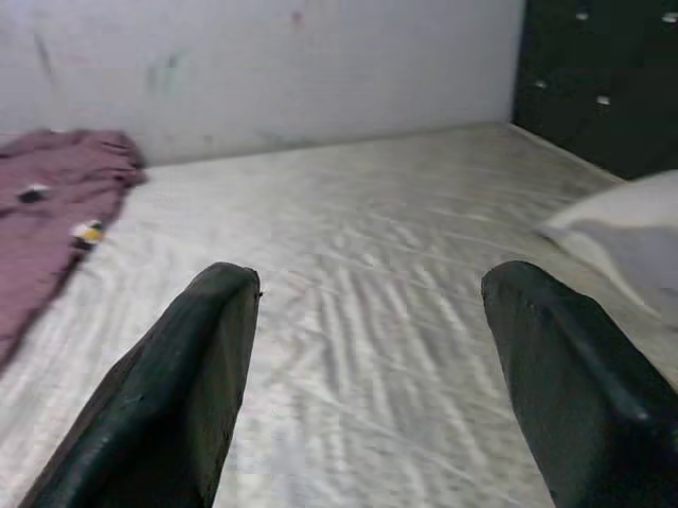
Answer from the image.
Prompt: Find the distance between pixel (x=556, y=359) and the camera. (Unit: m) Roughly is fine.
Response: About 0.07 m

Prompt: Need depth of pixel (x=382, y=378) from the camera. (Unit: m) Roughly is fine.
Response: About 0.58 m

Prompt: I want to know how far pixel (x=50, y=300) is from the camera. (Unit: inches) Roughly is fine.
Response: About 31 in

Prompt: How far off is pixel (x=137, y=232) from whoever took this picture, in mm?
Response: About 1003 mm

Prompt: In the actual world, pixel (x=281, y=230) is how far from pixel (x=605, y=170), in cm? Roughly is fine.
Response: About 81 cm

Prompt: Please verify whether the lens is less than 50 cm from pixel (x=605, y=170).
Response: No

